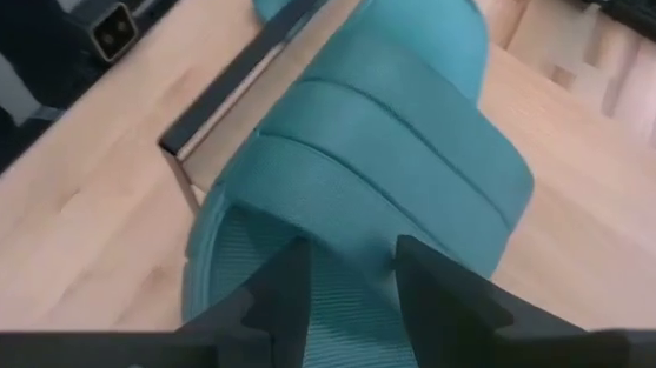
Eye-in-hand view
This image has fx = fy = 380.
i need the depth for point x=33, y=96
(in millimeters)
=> Somewhere near 328 mm.
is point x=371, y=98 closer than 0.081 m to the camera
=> No
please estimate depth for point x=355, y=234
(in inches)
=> Maybe 4.7 in.
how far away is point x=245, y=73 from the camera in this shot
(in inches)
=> 7.4 in or so.
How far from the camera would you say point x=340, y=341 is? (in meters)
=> Looks like 0.125 m.
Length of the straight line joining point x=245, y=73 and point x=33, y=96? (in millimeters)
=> approx 261 mm
